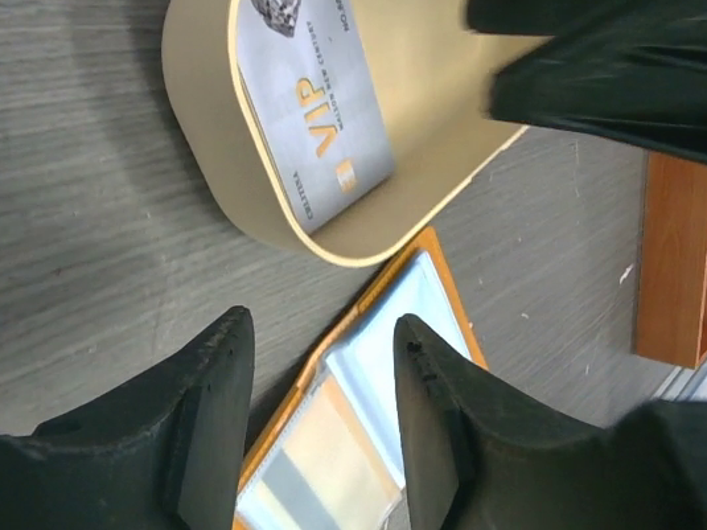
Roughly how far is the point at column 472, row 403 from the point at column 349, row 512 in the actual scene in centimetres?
18.2 cm
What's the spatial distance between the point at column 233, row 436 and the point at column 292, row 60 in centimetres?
12.1 cm
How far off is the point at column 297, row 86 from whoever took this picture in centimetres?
18.6 cm
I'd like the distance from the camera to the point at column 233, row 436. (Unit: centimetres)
11.5 cm
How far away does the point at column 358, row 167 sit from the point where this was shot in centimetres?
21.2 cm
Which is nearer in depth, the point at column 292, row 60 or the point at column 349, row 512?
the point at column 292, row 60
